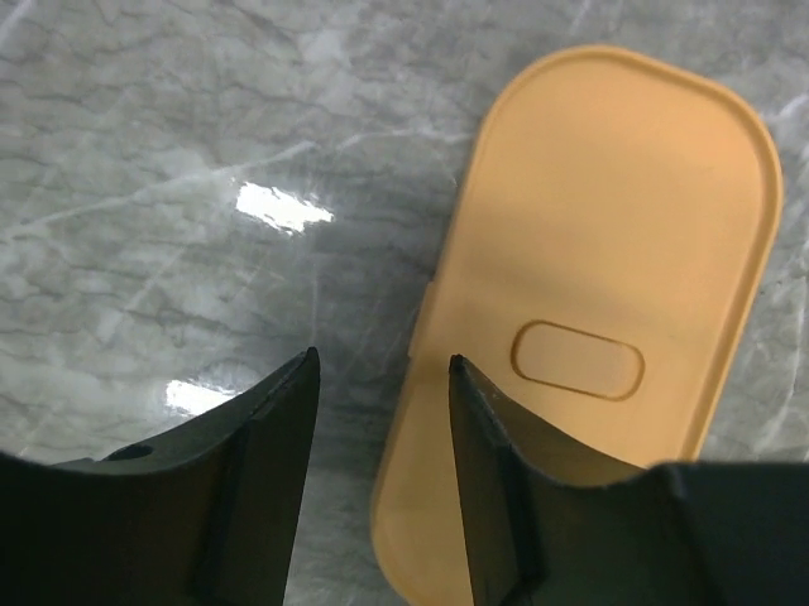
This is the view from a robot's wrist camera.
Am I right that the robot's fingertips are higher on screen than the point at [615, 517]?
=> Yes.
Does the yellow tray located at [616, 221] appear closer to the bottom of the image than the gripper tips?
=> No.
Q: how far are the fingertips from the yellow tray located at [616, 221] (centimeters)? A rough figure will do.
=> About 9 centimetres.
